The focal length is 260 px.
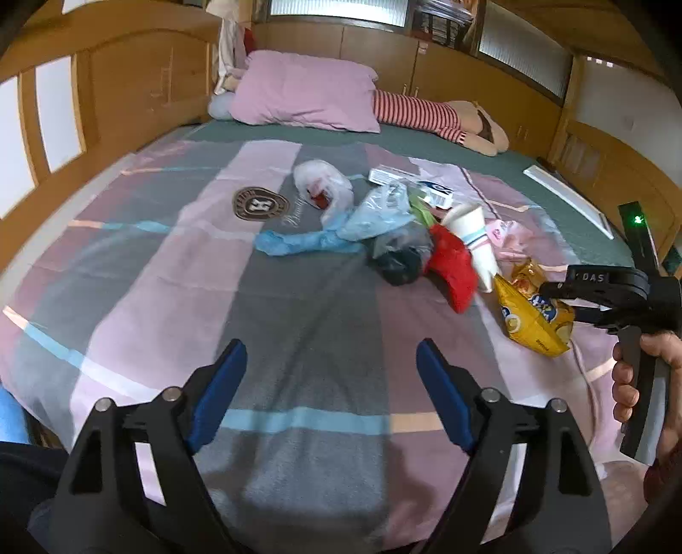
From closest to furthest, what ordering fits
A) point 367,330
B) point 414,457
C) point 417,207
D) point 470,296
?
point 414,457 < point 367,330 < point 470,296 < point 417,207

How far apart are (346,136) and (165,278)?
62.7 cm

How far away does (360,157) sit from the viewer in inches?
20.97

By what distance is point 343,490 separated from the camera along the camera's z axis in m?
0.128

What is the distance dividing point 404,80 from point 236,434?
1.482 m

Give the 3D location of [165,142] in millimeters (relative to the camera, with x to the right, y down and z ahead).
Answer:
(-467, -374, 565)

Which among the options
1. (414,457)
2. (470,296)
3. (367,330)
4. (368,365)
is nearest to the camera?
(414,457)

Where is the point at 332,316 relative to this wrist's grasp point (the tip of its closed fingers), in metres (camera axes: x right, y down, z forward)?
(0.002, 0.003, 0.099)

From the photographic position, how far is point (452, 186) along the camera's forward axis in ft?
1.625

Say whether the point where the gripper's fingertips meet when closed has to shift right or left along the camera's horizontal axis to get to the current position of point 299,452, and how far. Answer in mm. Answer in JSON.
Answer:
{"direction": "left", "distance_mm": 20}

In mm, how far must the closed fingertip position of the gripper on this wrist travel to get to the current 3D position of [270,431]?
85

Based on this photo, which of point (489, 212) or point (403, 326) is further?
point (489, 212)

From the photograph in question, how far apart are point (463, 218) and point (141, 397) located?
33.9 centimetres

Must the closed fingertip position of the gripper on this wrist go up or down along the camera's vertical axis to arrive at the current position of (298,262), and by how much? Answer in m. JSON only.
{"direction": "up", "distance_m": 0.047}

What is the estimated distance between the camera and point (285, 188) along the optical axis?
1.293ft

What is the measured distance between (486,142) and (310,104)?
722mm

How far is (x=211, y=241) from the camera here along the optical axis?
284 millimetres

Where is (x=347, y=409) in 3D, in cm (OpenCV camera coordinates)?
(1.2, 9.7, 17.0)

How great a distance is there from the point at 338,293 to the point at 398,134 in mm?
776

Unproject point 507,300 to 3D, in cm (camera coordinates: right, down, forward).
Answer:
(17.8, 2.6, 22.0)

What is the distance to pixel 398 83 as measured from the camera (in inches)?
41.17

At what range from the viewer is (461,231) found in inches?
9.65

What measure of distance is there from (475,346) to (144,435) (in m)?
0.258

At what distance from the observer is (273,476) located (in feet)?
0.420

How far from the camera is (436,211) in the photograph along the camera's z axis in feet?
1.137

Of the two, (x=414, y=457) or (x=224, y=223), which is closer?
(x=414, y=457)

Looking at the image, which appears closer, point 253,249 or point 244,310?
point 244,310
